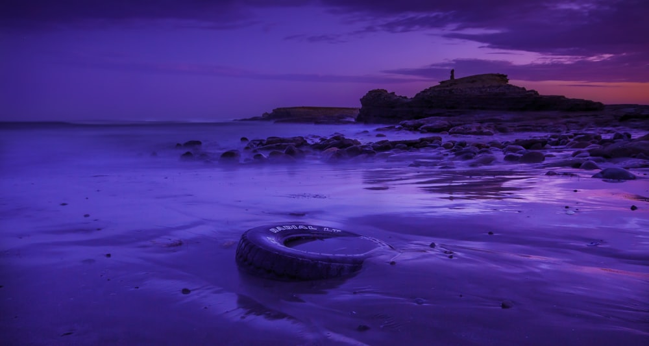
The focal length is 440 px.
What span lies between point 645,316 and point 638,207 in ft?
8.19

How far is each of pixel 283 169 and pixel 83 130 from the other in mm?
17947

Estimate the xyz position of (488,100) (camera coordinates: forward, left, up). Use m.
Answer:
(35.62, -13.15, 5.78)

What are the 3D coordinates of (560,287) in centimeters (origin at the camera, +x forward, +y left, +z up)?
(202, -107, -52)

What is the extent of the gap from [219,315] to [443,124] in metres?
22.0

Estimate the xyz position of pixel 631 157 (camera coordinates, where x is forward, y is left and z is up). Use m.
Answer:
(7.40, -5.11, 0.26)

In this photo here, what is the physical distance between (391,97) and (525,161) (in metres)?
33.5

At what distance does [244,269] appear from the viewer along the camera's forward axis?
7.70 feet

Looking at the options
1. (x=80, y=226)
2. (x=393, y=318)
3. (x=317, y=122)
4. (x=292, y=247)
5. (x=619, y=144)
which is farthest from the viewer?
(x=317, y=122)

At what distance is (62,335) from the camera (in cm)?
164

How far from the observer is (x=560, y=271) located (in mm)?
2232

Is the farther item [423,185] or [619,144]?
[619,144]

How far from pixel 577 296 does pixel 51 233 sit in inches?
129

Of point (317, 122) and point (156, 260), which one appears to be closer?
point (156, 260)

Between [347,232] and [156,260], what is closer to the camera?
[156,260]

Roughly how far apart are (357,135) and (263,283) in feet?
61.9

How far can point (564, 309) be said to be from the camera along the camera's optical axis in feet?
5.82

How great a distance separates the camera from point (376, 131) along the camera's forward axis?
24.5 meters

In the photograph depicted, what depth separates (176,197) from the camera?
472cm

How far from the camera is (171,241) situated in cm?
292

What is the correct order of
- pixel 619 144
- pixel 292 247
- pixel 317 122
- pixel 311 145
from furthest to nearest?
pixel 317 122, pixel 311 145, pixel 619 144, pixel 292 247

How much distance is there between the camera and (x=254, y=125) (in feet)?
127

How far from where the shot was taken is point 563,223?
323 centimetres
